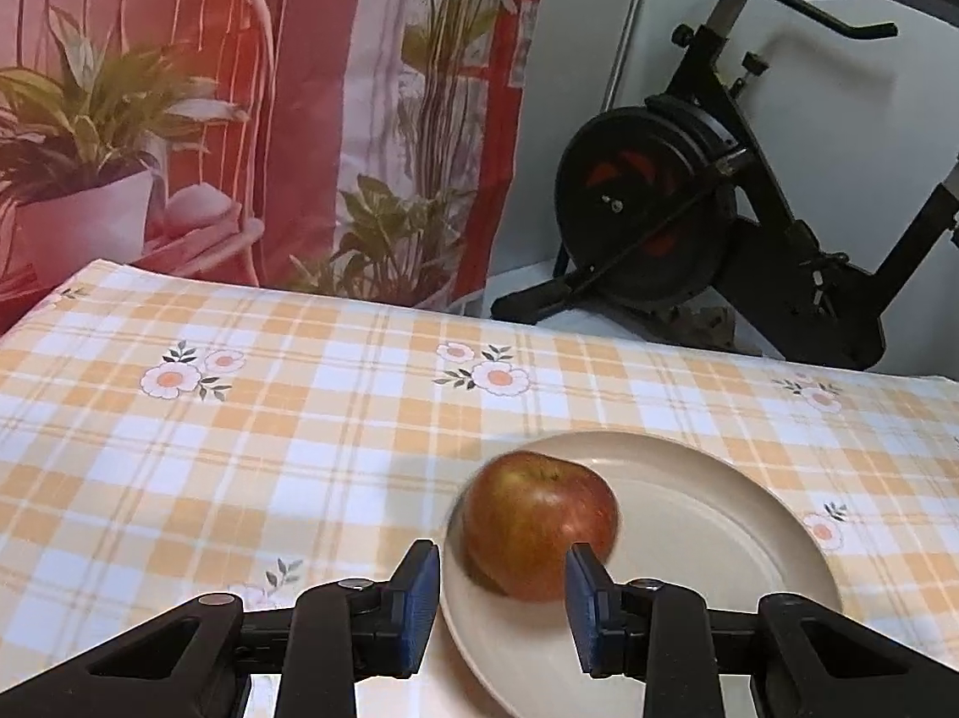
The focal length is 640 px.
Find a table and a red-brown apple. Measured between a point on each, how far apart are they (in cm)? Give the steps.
Table: pixel (173, 461), depth ≈ 30.7 cm
Red-brown apple: pixel (537, 524), depth ≈ 24.4 cm
Offset in the image plane ≈ 18.9 cm
Depth offset = 30.7 − 24.4 = 6.3 cm
Total distance = √(offset in the image plane² + depth offset²) = √(18.9² + 6.3²) = 19.9 cm
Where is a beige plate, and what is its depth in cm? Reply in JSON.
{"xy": [724, 537], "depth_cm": 32.1}
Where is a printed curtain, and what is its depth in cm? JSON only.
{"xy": [89, 89], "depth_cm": 39.9}
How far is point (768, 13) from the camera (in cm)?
121.6
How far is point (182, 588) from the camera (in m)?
0.250
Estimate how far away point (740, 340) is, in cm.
147.3
